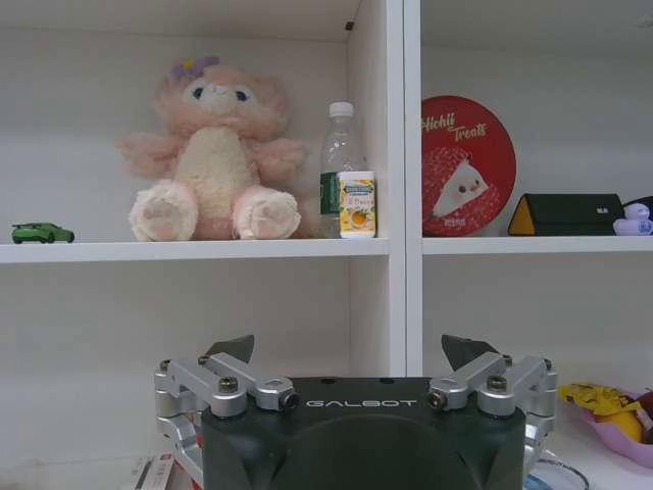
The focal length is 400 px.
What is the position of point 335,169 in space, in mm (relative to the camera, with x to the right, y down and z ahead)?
(10, -104, 519)

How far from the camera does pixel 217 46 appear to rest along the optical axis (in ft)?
2.073

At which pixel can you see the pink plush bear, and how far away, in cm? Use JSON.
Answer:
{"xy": [211, 153], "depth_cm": 52.2}

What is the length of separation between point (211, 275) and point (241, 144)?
219 millimetres

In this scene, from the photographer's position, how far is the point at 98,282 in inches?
24.56

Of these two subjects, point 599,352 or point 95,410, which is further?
point 599,352

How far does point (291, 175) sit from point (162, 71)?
0.919ft

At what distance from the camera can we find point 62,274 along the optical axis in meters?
0.617

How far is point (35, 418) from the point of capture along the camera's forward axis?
24.35 inches

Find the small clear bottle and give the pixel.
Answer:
(339,166)

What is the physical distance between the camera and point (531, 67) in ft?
2.303

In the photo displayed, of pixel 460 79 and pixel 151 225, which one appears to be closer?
pixel 151 225

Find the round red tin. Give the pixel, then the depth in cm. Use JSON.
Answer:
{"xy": [467, 165], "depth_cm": 61.5}

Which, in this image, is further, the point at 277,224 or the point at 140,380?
the point at 140,380

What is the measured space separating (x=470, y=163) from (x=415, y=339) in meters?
0.314

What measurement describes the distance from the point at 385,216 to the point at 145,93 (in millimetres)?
441

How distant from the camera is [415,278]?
44.1 centimetres

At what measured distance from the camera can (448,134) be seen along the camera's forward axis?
0.611 m

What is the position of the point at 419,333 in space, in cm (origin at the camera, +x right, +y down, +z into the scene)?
(10.2, 9.2, 44.4)

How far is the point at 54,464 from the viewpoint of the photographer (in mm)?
619
